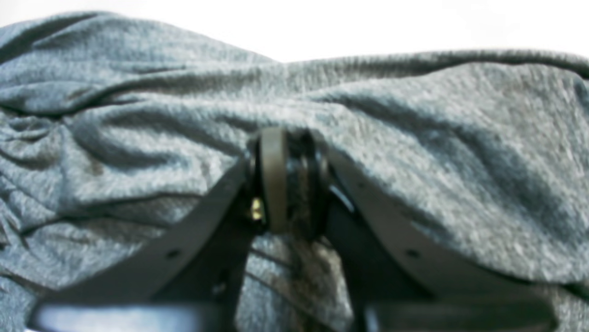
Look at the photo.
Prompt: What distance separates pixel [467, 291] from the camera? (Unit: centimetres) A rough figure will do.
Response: Roughly 5 centimetres from the viewpoint.

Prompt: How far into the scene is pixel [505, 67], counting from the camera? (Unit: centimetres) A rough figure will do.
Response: Estimated at 11 centimetres.

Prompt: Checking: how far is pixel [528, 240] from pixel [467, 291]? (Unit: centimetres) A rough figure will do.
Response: About 8 centimetres, straight-line.

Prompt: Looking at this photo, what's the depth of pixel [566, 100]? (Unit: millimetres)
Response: I'd say 110 millimetres.

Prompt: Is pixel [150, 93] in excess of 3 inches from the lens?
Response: Yep.

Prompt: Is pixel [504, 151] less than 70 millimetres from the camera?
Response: Nope.

